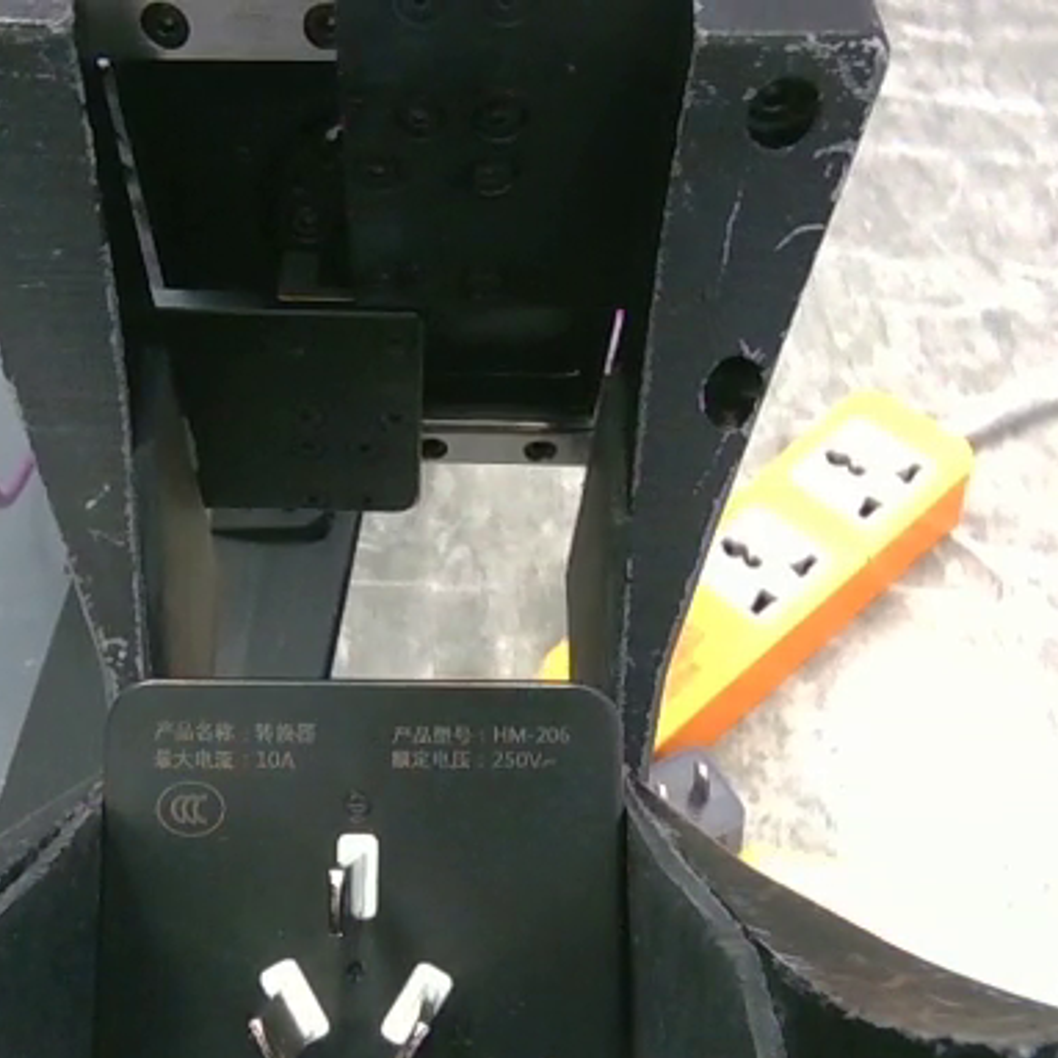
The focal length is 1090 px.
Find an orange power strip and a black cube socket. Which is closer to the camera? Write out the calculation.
Orange power strip: at (860, 498), depth ≈ 35.5 cm
Black cube socket: at (363, 951), depth ≈ 12.0 cm
Compare the depths: 12.0 < 35.5
Closer to the camera: black cube socket
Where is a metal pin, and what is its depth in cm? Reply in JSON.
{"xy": [288, 1023], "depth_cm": 11.8}
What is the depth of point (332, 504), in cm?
20.0
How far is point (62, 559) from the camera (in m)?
0.47
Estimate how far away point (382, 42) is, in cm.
12.8
